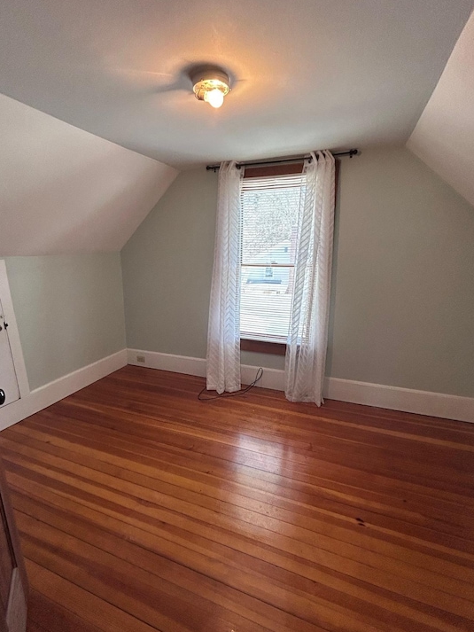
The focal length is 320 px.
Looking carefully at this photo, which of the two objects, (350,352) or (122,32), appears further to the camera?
(350,352)

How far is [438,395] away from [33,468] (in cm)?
319

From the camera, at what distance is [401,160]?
2616mm

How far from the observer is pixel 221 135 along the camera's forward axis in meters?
2.30

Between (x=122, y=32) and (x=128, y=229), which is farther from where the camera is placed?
(x=128, y=229)

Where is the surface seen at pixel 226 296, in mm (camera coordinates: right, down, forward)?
(-110, -177, 3138)

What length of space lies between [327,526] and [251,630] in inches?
26.4

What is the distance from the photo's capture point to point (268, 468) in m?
2.15

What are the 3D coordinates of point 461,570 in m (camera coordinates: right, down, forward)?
(1.04, 1.19, 1.48)

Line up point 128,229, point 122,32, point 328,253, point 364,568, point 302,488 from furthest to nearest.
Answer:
point 128,229
point 328,253
point 302,488
point 364,568
point 122,32

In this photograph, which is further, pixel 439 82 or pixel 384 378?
pixel 384 378

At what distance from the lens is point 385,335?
2.86 m

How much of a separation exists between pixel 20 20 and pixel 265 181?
2122mm

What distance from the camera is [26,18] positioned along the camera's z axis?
1.10 metres

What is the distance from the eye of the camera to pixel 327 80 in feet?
5.20

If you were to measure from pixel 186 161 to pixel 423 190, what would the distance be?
194 centimetres

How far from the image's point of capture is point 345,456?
7.53 ft

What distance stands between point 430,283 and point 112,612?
2.91 m

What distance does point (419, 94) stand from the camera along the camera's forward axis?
1730 millimetres

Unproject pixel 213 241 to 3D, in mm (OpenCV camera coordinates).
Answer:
(-239, -729, 3277)

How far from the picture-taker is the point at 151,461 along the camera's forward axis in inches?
86.5

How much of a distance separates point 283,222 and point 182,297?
131cm

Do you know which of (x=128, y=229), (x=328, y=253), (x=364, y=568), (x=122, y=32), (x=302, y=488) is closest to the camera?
(x=122, y=32)
